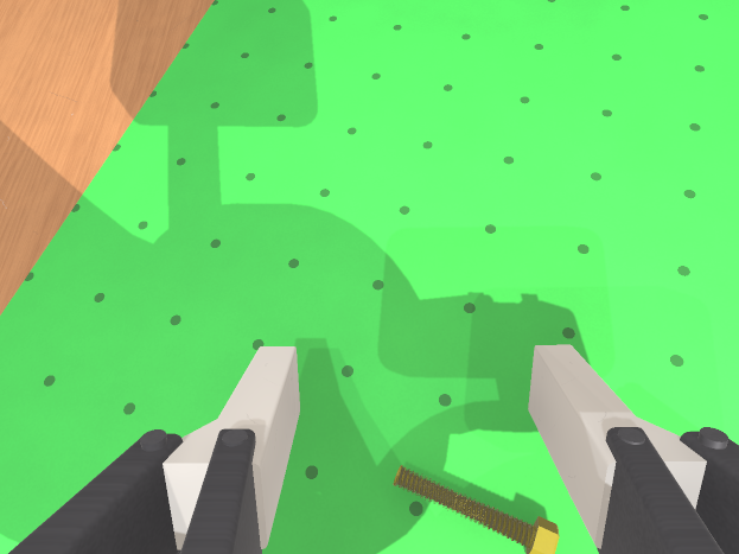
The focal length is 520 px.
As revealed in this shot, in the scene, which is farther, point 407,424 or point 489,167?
point 489,167

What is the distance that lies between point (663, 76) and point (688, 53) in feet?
0.055

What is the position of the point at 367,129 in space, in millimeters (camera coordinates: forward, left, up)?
(207, 1, 58)

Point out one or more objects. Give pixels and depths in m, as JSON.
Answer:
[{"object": "bolt", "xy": [514, 528], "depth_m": 0.132}]

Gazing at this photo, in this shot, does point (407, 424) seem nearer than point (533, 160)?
Yes

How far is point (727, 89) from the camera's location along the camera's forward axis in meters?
0.199

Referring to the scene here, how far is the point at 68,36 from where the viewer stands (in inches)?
10.01

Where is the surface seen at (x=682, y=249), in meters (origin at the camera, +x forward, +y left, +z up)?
(0.170, -0.102, 0.009)

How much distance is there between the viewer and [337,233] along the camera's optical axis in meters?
0.187

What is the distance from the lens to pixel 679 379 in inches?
5.98

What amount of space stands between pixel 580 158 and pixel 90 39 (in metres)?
0.231

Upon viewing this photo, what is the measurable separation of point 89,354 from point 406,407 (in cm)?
10.7

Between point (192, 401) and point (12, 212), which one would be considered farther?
point (12, 212)

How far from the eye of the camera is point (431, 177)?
0.194 meters

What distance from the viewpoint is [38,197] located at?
0.209m

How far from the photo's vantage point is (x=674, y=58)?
208 mm

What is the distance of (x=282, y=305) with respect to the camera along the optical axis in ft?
0.576
